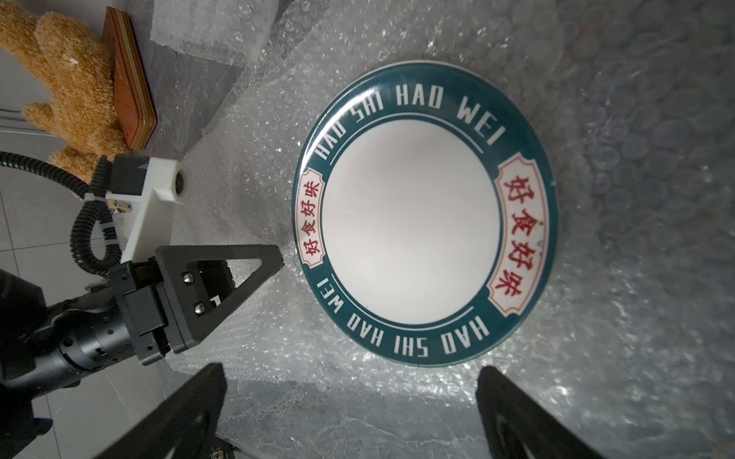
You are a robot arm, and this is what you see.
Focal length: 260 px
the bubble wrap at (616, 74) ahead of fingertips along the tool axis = 6.9 centimeters
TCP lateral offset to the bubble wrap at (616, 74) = right by 11.4 centimeters
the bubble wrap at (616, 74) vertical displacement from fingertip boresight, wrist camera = up by 9.5 centimeters
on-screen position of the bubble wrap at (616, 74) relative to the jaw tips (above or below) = above
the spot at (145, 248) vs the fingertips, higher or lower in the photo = higher
